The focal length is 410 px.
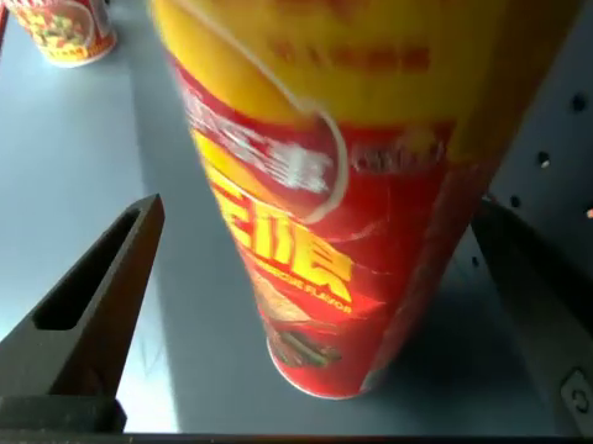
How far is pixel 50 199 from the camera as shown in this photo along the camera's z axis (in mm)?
300

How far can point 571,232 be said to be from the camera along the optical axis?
14.0cm

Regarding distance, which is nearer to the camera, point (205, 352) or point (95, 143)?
point (205, 352)

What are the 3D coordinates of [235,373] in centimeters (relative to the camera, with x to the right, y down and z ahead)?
(-3.3, 8.2, 22.3)

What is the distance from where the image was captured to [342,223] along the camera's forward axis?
0.075 m

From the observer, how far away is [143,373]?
224mm

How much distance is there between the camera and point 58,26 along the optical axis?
1.123ft

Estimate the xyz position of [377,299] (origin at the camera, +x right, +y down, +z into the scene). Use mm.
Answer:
(19, 18, 99)

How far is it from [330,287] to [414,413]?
0.148 m

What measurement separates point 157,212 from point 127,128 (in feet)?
0.848

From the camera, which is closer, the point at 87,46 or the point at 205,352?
the point at 205,352

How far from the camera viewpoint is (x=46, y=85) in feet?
1.257

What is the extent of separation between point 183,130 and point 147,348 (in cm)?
18.6

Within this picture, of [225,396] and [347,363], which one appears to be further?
[225,396]

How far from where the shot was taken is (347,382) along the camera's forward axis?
166 mm

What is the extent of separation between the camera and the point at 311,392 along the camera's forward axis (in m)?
0.203

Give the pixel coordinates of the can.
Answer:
(330,185)

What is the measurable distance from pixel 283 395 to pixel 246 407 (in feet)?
0.066
